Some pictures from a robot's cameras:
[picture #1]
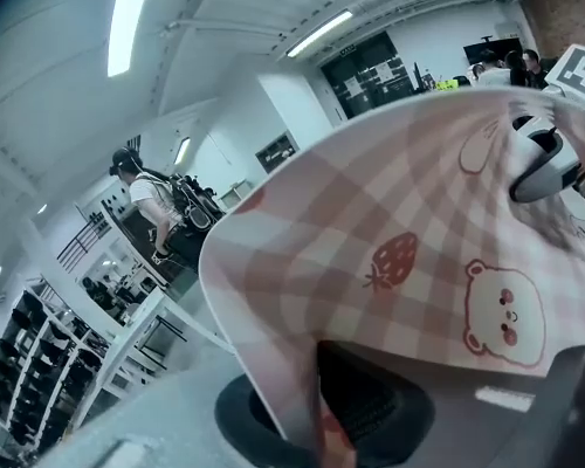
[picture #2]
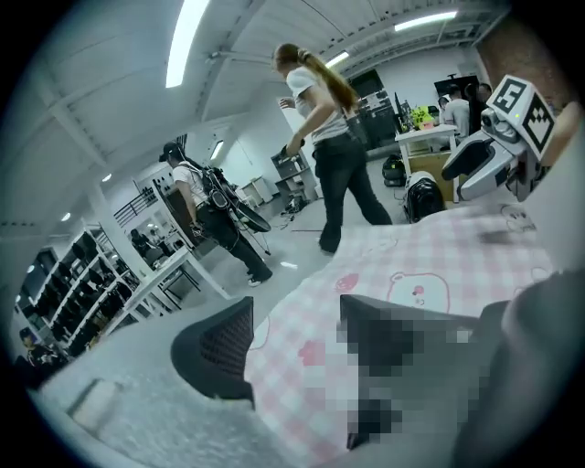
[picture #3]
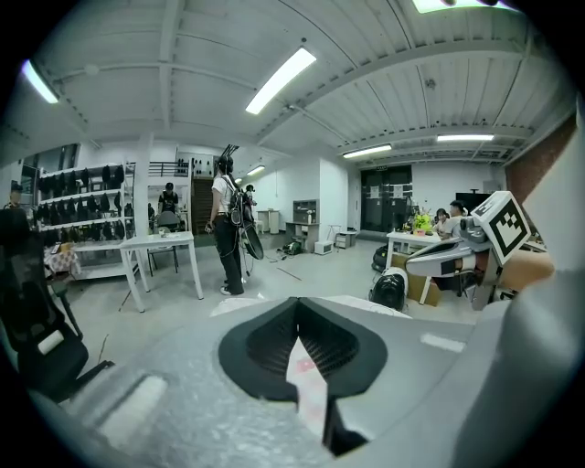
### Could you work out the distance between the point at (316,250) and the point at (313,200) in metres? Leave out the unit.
1.25

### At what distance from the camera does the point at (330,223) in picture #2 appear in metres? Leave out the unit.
1.10

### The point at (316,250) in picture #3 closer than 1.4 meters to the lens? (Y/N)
N

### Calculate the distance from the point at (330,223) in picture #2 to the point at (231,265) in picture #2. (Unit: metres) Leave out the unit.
1.82

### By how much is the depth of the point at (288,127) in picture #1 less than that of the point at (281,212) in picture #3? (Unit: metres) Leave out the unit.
1.74

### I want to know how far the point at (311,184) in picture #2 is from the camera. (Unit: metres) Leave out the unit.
2.99

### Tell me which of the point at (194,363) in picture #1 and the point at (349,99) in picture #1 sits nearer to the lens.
point at (194,363) in picture #1

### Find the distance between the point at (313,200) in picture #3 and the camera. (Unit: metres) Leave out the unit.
3.47

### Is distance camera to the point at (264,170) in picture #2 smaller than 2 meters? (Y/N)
N

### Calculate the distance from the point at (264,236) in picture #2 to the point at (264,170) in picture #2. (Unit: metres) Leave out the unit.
2.19

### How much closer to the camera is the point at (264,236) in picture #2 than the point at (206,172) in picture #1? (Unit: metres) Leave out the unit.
2.07

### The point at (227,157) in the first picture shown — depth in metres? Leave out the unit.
3.90

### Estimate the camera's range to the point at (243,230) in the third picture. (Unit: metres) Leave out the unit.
1.59

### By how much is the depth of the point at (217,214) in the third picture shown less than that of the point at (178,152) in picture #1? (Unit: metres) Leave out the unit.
2.40

